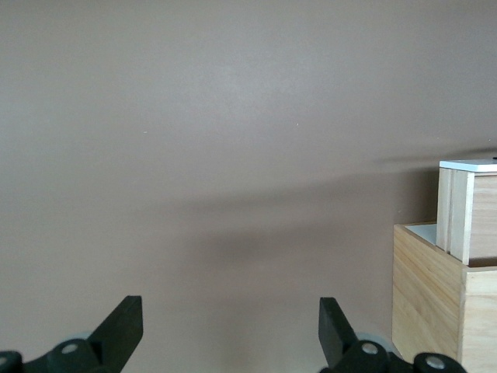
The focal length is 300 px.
Question: what's the side-to-side gap from the fingers to the box located at x=444, y=314
Answer: right 28.9 cm

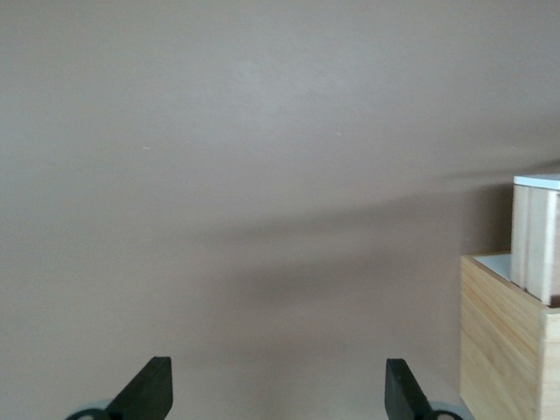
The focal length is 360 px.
Question: what's the side-to-side gap from the fingers to the box located at x=530, y=353
Answer: right 26.3 cm

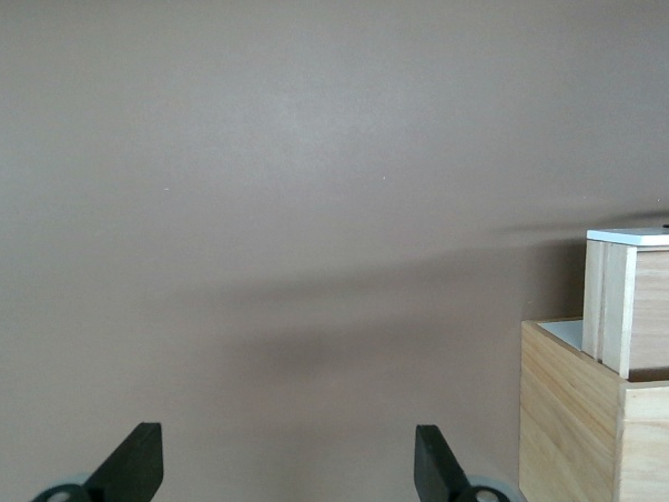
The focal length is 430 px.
Question: what's the side-to-side gap from the fingers to the box located at x=626, y=311
Answer: right 29.5 cm

